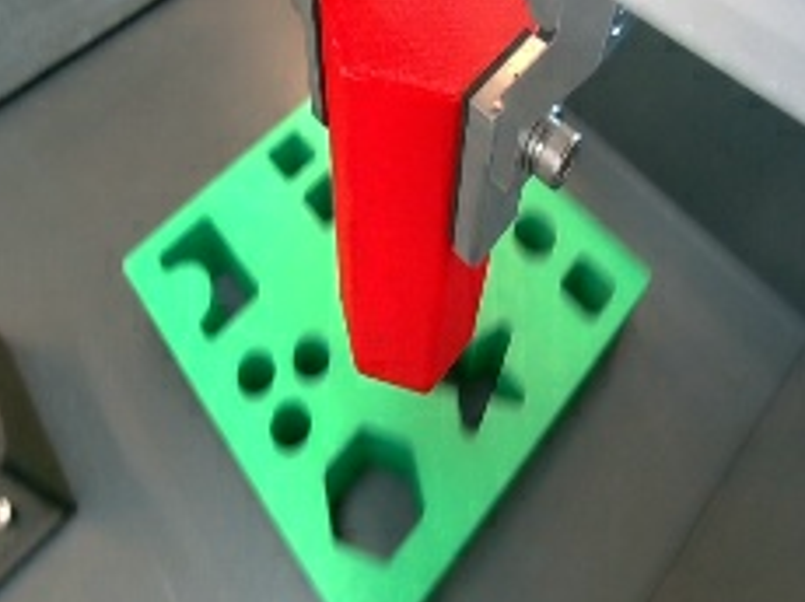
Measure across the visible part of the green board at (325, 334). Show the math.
True size: about 23.7 cm
Endpoints: (167, 221), (515, 469)
Size in the image = sqrt((515 - 167)^2 + (469 - 221)^2) = 427 px
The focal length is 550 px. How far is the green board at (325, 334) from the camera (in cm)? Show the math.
Distance from the camera = focal length * true size / size in the image = 550 * 23.7 / 427 = 30.5 cm
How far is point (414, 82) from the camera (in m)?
0.109
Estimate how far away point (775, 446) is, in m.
0.309
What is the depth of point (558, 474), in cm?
32.5
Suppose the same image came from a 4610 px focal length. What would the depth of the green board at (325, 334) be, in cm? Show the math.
Distance from the camera = focal length * true size / size in the image = 4610 * 23.7 / 427 = 255.9 cm
